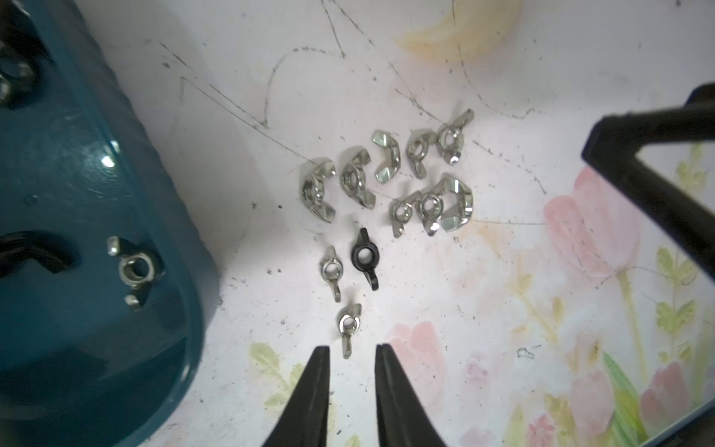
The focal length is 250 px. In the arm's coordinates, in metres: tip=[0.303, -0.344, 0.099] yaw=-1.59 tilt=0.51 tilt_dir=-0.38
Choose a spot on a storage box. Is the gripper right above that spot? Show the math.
Storage box: at (77, 174)
Spot straight below the gripper: (330, 295)
Gap right in the image ≈ -0.147 m
Gap up in the image ≈ 0.076 m
Image right, in the arm's axes = (cos(yaw), sin(yaw)) = (cos(-1.59), sin(-1.59)) = (-0.019, -1.000)
Image up, in the arm's axes = (-sin(yaw), cos(yaw)) = (1.000, -0.019)
Move = gap right · image right + gap up · image up = -0.147 · (-0.019, -1.000) + 0.076 · (1.000, -0.019) = (0.079, 0.146) m
New position = tip + move = (0.303, -0.344) + (0.079, 0.146) = (0.382, -0.198) m
Length of the move = √(0.079² + 0.146²) = 0.166 m
Lined up (within 0.02 m)? 0.166 ≥ 0.02, so no
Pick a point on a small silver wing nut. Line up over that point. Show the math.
Small silver wing nut: at (348, 329)
Spot straight below the gripper: (330, 295)
Gap right in the image ≈ 0.013 m
Gap up in the image ≈ -0.023 m
Image right, in the arm's axes = (cos(yaw), sin(yaw)) = (cos(-1.59), sin(-1.59)) = (-0.019, -1.000)
Image up, in the arm's axes = (-sin(yaw), cos(yaw)) = (1.000, -0.019)
Move = gap right · image right + gap up · image up = 0.013 · (-0.019, -1.000) + (-0.023) · (1.000, -0.019) = (-0.023, -0.013) m
New position = tip + move = (0.303, -0.344) + (-0.023, -0.013) = (0.280, -0.357) m
Length of the move = √((-0.023)² + (-0.013)²) = 0.026 m
Already lined up (within 0.02 m)? 0.026 ≥ 0.02, so no
